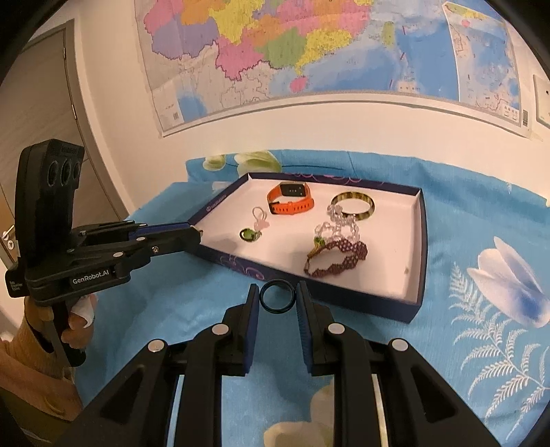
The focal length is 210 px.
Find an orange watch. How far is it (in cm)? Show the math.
Location: (285, 188)
Endpoints: (267, 202), (310, 193)
Apparent size = √((310 - 267)² + (202 - 193)²) = 44 px
True size ≈ 6.6 cm
Depth = focal length × true size / apparent size = 210 × 6.6 / 44 = 31.5 cm
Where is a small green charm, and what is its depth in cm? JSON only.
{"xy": [247, 235], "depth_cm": 26.6}
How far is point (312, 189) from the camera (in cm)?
32.2
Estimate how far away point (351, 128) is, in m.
0.312
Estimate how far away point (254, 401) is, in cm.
12.3
